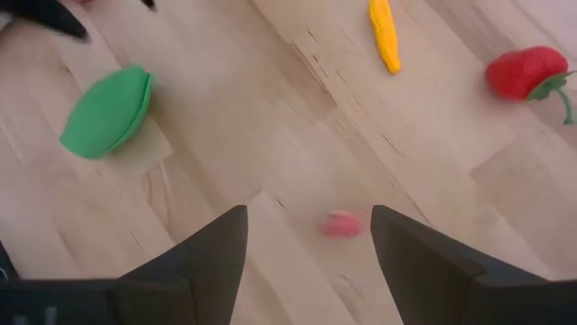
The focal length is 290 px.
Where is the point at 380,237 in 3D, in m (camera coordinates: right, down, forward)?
(0.032, 0.024, 0.098)

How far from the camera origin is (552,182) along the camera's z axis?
218 millimetres

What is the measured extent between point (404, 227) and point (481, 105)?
202 millimetres

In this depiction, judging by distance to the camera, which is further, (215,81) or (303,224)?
(215,81)

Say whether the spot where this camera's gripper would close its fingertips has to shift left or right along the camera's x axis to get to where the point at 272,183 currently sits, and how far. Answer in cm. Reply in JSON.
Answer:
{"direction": "left", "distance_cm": 2.2}

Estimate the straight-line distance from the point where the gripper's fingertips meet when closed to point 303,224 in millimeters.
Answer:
137

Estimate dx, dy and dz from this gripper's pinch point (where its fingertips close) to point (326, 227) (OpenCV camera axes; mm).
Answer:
(21, 30, 118)

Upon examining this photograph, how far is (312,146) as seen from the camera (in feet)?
0.811

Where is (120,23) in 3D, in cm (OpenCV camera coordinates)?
(-16.6, -14.2, 28.9)

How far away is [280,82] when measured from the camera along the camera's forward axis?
0.257 m

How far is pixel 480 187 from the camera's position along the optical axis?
8.86 inches

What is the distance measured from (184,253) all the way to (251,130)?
196 mm

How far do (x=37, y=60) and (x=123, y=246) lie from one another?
0.217 m

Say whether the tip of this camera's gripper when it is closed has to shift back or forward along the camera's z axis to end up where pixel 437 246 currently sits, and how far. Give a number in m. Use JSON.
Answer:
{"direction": "back", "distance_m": 0.038}

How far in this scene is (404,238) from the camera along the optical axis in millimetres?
82

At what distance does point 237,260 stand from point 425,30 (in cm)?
24.8

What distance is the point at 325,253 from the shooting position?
0.780 feet

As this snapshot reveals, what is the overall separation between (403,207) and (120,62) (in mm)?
295

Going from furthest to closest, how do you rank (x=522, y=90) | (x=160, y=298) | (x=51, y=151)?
(x=51, y=151), (x=522, y=90), (x=160, y=298)

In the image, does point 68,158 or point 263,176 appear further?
point 68,158

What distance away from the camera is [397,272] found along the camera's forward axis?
8.7 cm

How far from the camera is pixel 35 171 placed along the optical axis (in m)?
0.289

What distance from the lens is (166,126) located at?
0.270m

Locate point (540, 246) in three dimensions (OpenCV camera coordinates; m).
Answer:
(0.190, 0.060, 0.215)

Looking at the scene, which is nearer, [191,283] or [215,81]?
[191,283]

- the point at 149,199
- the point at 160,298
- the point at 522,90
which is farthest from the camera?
the point at 149,199

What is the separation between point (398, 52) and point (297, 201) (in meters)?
0.152
